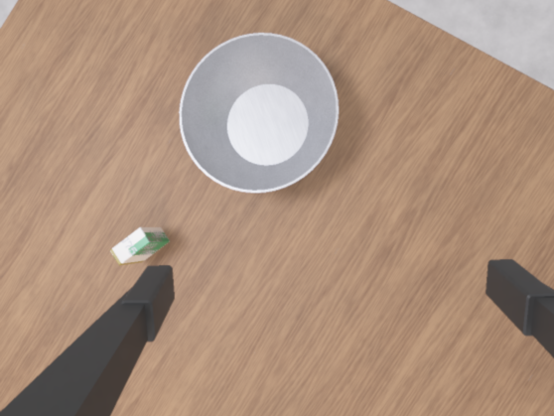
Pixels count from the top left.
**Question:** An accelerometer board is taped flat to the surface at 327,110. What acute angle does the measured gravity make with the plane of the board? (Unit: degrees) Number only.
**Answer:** 29

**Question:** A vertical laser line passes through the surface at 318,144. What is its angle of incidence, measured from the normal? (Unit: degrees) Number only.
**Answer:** 59

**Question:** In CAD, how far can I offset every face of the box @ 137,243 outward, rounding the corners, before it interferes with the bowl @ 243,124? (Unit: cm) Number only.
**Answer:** 8.6

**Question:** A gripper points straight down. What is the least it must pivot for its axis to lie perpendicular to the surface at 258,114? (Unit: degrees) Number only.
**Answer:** 0

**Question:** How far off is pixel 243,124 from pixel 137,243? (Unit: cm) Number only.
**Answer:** 17.1

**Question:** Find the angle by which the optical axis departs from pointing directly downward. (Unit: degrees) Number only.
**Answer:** 9

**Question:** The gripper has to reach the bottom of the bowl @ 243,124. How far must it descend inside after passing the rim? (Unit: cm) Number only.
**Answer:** 5.8

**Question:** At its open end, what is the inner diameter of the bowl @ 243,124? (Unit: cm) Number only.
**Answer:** 15.6

